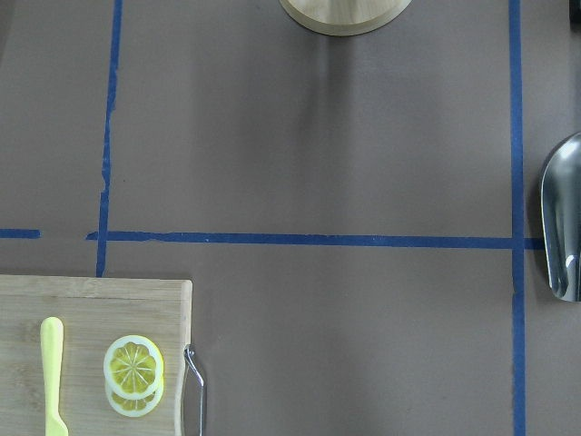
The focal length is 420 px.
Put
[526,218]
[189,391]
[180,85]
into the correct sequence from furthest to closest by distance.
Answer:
[180,85], [189,391], [526,218]

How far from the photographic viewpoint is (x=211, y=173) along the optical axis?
1.385 feet

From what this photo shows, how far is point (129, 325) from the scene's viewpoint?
0.404 meters

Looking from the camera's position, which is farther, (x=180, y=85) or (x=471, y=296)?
(x=180, y=85)

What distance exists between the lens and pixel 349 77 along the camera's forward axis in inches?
16.14

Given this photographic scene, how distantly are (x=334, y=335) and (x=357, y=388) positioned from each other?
51mm

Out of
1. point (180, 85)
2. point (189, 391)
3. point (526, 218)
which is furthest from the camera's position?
point (180, 85)

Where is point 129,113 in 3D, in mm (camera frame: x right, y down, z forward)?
(-170, -108, 440)

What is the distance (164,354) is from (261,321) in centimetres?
9.6

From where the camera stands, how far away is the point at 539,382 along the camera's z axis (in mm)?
364

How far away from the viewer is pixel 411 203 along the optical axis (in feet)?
1.285

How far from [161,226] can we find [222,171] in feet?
0.277

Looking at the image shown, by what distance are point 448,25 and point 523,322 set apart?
28.2cm

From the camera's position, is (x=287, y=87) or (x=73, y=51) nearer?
(x=287, y=87)

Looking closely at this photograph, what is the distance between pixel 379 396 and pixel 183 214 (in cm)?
25.4

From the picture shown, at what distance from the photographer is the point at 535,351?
0.366 m

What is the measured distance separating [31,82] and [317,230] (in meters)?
0.355

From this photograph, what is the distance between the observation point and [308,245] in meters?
0.402

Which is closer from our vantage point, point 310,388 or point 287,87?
point 310,388

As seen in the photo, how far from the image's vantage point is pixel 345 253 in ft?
1.302

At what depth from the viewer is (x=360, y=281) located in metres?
0.393

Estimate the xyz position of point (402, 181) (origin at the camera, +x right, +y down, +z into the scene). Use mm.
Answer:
(104, -33, 394)

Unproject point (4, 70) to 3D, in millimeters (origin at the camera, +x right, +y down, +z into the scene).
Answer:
(-320, -164, 467)
